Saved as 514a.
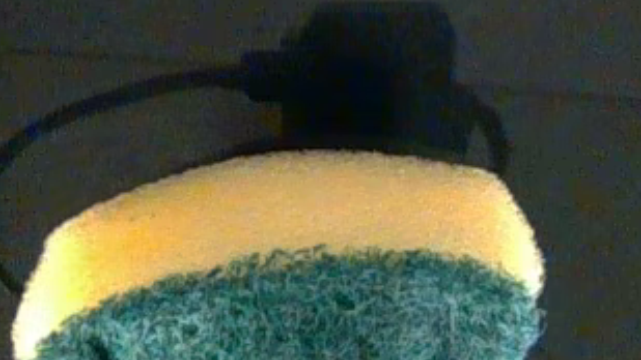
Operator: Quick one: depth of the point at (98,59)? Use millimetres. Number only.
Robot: 110
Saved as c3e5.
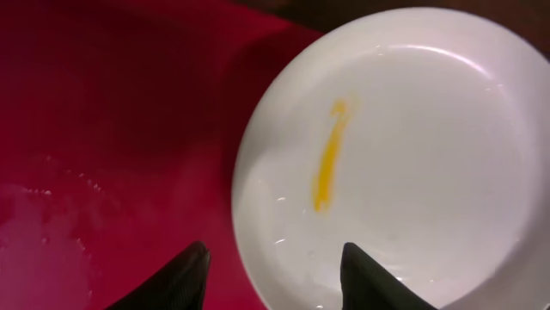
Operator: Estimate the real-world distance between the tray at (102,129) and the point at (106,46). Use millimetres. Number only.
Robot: 48
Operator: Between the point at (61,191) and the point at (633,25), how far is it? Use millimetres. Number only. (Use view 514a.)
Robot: 95
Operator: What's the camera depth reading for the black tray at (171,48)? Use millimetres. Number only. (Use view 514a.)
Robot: 109
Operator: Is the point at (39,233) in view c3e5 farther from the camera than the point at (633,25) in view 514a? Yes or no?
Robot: Yes
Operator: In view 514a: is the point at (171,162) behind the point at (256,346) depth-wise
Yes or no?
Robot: Yes
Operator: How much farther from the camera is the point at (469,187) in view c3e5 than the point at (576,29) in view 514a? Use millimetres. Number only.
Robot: 58
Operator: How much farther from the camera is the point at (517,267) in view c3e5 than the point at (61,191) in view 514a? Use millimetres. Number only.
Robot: 49
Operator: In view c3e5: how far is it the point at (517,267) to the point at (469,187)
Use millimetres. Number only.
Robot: 54
